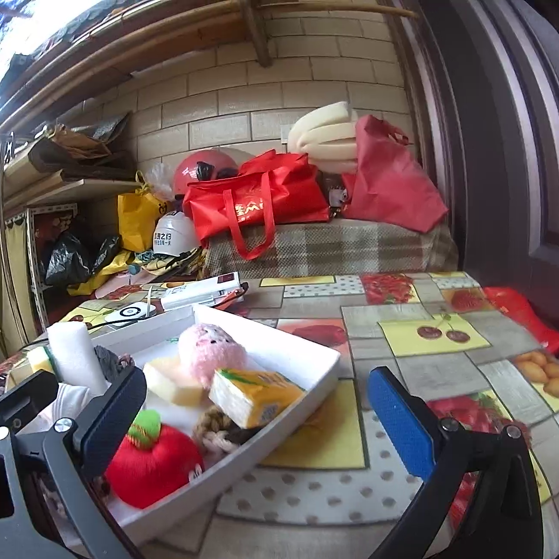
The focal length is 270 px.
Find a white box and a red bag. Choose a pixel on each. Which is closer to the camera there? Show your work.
White box: at (303, 361), depth ≈ 25.2 cm
Red bag: at (279, 179), depth ≈ 65.1 cm
Depths: 25.2 < 65.1
Answer: white box
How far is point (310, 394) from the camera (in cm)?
19.9
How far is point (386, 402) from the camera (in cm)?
8.8
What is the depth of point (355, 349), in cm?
31.5
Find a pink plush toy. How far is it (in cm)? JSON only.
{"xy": [205, 348], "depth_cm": 22.5}
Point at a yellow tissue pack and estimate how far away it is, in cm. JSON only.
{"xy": [250, 397], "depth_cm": 17.7}
